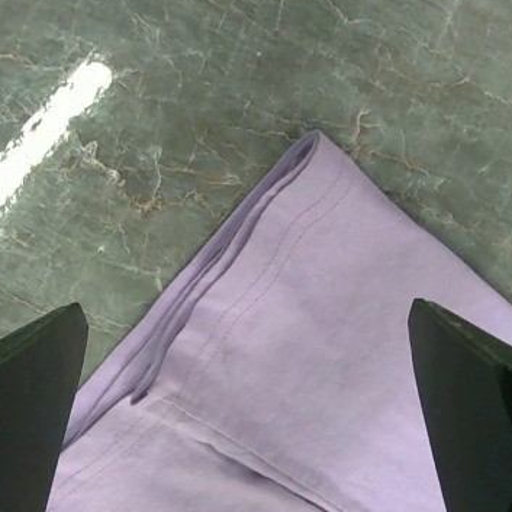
Along the gripper's pointing direction, how far is the fingertip plane from the lavender cloth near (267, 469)? Reply in plain English.
0.9 centimetres along the approach axis.
